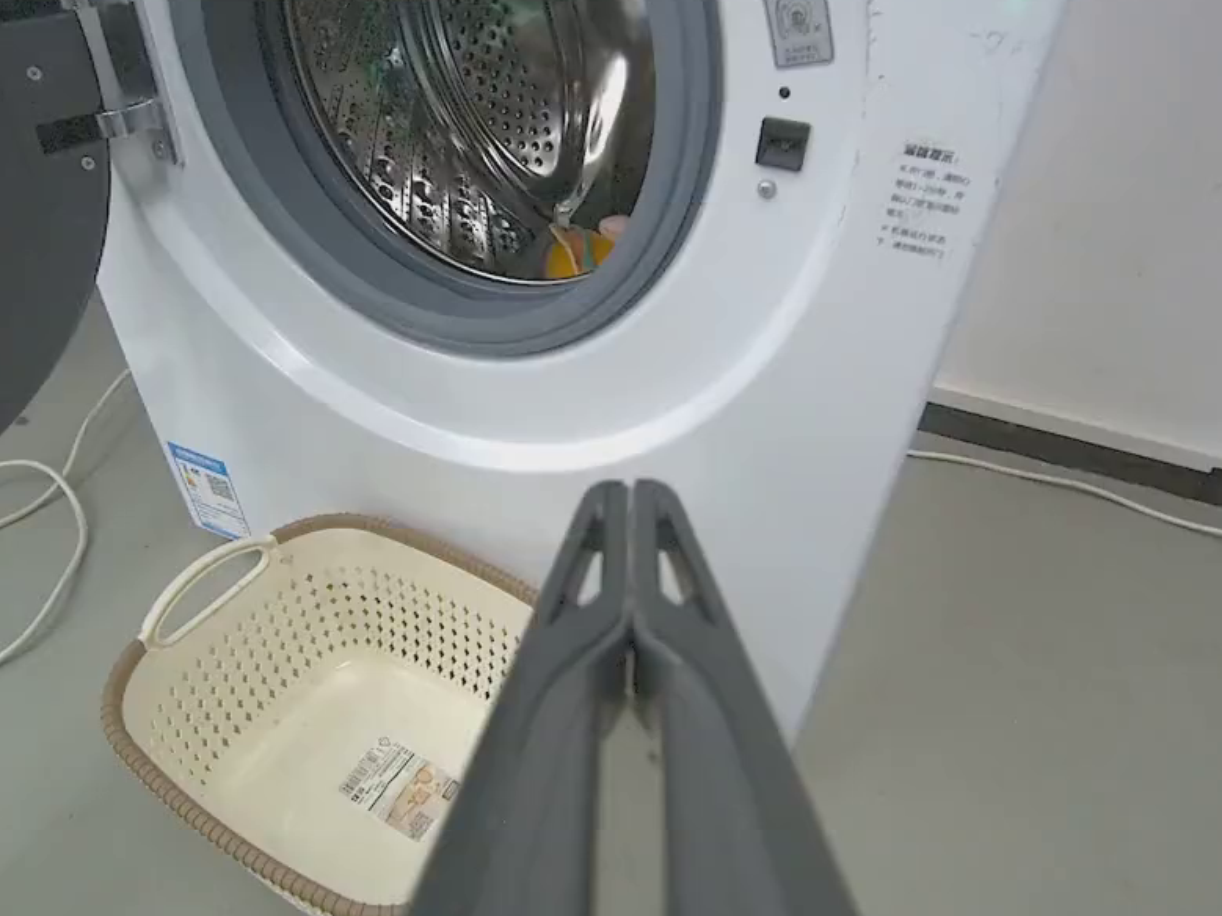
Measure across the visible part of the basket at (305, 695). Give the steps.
Actual span ≈ 26.1 cm
Edge pixels: (229, 854), (389, 522)
Apparent span = √((389 - 229)² + (854 - 522)²) = 369 px
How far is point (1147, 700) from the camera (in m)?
0.697
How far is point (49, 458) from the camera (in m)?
0.895
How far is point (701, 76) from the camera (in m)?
0.356
